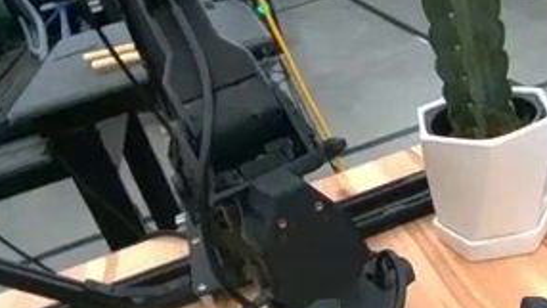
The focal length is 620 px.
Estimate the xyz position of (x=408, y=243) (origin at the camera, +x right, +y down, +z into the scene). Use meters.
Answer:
(0.151, 0.100, 0.675)

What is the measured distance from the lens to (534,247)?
23.42 inches

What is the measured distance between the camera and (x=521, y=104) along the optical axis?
606mm

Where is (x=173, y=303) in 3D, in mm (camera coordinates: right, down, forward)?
(-110, 168, 705)

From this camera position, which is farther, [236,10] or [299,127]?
[236,10]

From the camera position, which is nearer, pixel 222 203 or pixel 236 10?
pixel 222 203

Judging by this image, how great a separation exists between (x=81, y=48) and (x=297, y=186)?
3.734 feet

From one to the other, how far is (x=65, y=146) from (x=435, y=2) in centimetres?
78.7

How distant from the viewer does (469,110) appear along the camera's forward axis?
579mm

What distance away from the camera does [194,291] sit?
0.69 metres

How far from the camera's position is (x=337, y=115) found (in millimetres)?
3498

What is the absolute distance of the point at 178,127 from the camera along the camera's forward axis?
0.43 metres

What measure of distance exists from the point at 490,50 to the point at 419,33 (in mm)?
4053

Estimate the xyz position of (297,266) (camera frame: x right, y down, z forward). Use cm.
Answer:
(1.4, 6.6, 35.9)

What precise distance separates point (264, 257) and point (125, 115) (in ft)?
3.05

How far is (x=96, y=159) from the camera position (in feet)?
3.85

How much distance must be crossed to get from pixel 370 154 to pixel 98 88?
77.93 inches

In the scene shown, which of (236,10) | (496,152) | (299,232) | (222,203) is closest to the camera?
(299,232)

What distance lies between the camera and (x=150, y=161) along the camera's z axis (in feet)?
4.26

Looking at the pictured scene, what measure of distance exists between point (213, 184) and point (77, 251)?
263.2 cm

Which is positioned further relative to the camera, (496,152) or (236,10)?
(236,10)

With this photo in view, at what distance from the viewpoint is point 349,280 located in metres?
0.37

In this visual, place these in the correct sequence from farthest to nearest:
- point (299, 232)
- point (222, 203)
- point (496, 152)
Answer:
point (496, 152) > point (222, 203) > point (299, 232)
